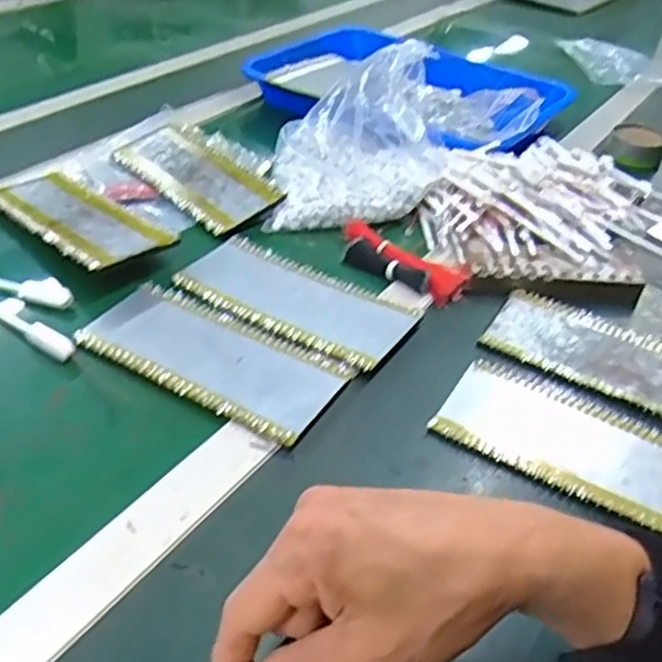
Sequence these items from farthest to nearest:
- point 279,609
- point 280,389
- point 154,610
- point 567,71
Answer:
point 567,71
point 280,389
point 154,610
point 279,609

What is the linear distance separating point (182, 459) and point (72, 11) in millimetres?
1056

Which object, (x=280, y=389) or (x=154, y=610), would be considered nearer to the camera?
(x=154, y=610)

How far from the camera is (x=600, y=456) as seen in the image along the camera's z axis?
0.472 meters

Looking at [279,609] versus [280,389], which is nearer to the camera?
[279,609]

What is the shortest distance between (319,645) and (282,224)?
0.451 meters

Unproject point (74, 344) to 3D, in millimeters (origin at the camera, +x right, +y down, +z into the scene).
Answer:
(-191, 10, 527)

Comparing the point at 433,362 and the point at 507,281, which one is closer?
the point at 433,362

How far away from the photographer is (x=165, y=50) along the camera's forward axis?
4.222 feet

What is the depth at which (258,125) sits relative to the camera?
0.891 metres

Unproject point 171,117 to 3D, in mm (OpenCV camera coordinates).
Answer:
(-189, -253, 838)

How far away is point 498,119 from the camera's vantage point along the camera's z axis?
2.694 ft

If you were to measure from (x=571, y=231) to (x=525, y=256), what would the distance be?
6.3 centimetres

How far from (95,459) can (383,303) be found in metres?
0.257

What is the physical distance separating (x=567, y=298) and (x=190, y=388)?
1.060ft

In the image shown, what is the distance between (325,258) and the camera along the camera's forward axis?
64.9cm

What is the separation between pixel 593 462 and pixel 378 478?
0.475ft

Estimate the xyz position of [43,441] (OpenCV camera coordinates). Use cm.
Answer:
(-18.6, 7.2, 45.8)

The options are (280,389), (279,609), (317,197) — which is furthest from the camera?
(317,197)

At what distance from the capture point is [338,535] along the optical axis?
28.0 centimetres

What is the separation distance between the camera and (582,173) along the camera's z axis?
73.3 cm

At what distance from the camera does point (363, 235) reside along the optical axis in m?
0.645

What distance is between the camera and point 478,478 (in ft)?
1.497
